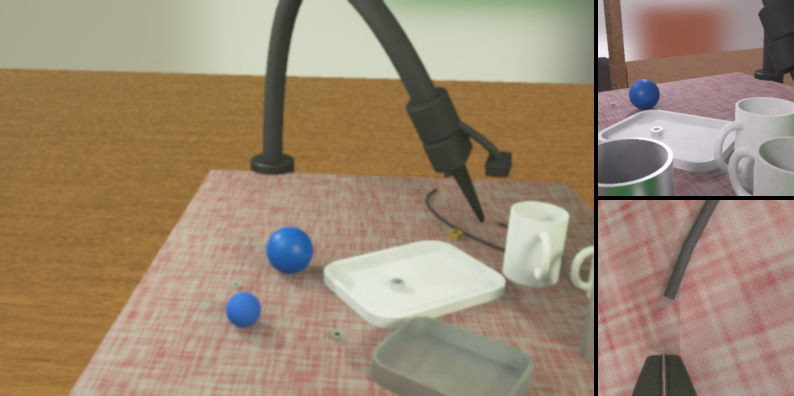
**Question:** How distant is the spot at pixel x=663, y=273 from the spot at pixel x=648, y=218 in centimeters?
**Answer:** 2.9 cm

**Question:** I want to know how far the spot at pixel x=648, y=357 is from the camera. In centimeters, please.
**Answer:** 9.4 cm

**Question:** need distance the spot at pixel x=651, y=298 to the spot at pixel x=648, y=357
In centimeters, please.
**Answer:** 2.7 cm

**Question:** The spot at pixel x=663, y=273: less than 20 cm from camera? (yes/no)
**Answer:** Yes

